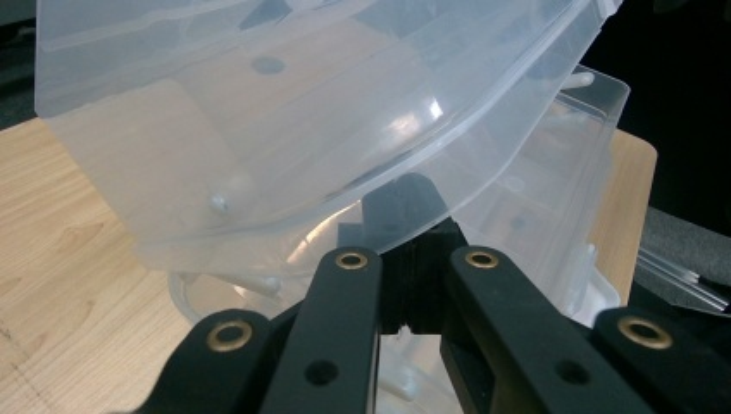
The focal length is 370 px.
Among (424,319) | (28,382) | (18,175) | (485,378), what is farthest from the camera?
(18,175)

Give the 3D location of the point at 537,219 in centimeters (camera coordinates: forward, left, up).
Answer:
(38.7, -18.0, -1.4)

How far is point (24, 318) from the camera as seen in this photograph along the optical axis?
267 millimetres

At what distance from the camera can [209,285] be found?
29.3cm

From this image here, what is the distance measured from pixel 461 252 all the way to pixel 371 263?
19mm

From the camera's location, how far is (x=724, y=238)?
1251mm

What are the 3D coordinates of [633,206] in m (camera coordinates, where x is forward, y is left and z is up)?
(0.429, -0.313, 0.000)

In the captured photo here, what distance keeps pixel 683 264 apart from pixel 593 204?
3.472 ft

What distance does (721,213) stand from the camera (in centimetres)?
113.2

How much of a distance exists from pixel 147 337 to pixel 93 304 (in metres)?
0.052

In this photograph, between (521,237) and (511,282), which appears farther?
(521,237)

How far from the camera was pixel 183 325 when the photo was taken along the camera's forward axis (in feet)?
0.913

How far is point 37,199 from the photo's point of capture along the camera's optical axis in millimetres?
335

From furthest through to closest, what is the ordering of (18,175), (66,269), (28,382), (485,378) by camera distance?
(18,175) > (66,269) > (28,382) > (485,378)

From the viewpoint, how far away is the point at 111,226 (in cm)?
32.6

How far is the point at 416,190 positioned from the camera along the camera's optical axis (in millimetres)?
97

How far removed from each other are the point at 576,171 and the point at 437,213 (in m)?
0.436

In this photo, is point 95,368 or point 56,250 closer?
point 95,368

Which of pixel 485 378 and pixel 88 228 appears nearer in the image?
pixel 485 378

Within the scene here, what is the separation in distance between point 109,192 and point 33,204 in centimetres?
6.6

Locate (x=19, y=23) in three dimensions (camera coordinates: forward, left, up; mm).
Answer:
(1605, 1482, 788)

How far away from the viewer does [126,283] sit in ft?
0.961

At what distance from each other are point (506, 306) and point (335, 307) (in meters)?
0.029
